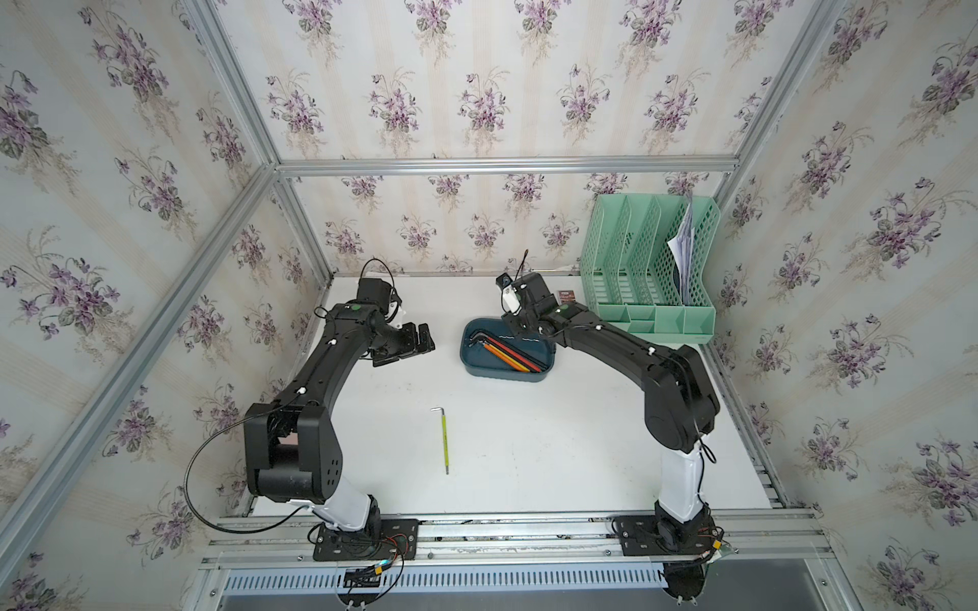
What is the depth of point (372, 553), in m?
0.712
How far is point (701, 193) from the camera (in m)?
1.050
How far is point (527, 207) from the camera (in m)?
1.103
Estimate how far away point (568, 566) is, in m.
0.723
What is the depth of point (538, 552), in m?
0.738
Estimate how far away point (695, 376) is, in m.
0.526
